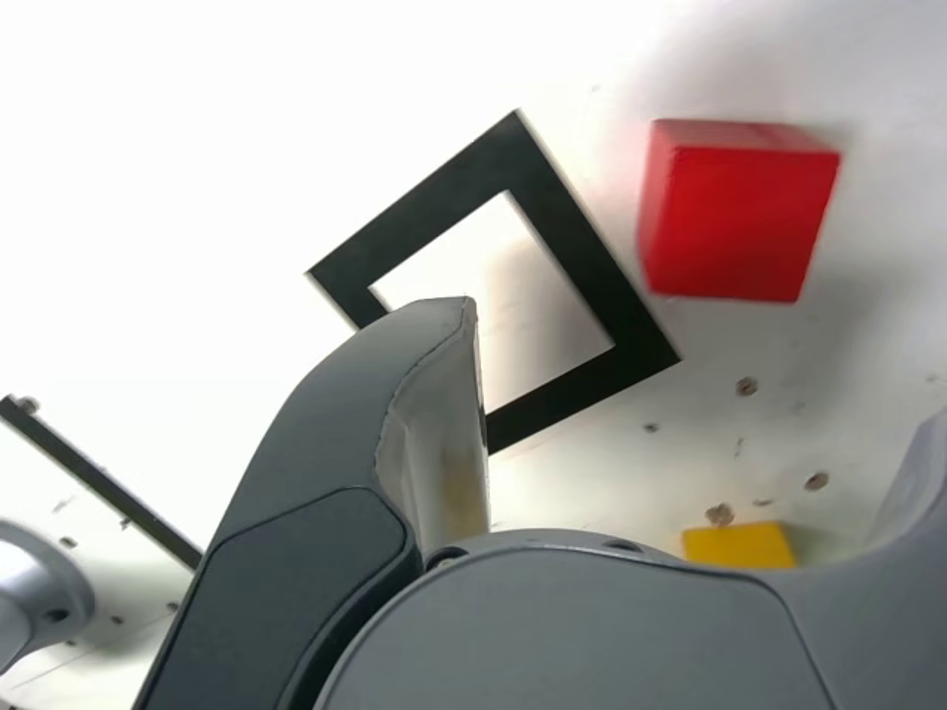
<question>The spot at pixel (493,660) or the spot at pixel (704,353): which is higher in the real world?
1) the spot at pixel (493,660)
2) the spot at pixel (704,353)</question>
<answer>1) the spot at pixel (493,660)</answer>
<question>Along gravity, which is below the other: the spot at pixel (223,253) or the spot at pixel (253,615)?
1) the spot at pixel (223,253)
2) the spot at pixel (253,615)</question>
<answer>1) the spot at pixel (223,253)</answer>
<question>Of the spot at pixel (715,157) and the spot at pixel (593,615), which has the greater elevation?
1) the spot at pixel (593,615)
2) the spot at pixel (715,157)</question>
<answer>1) the spot at pixel (593,615)</answer>
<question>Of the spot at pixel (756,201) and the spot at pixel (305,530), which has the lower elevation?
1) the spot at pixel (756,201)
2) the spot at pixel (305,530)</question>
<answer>1) the spot at pixel (756,201)</answer>
